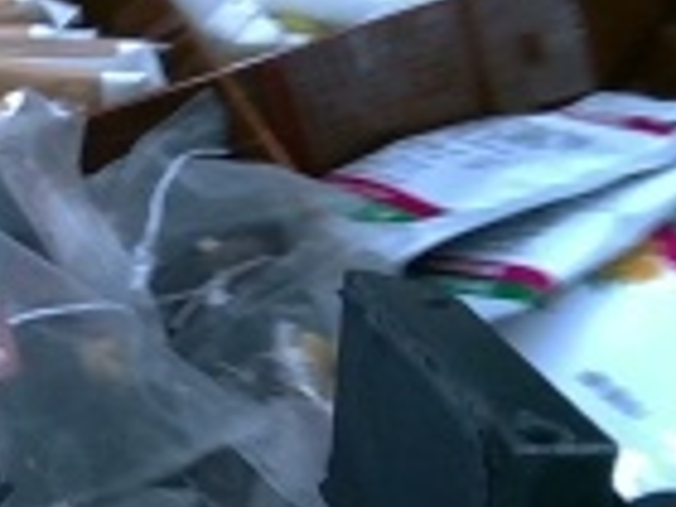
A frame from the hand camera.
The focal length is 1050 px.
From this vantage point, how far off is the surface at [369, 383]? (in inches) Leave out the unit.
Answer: 3.9
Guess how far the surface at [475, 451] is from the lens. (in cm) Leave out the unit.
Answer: 7.9
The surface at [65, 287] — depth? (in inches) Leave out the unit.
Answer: 6.7
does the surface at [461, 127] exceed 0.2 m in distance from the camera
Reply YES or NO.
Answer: YES
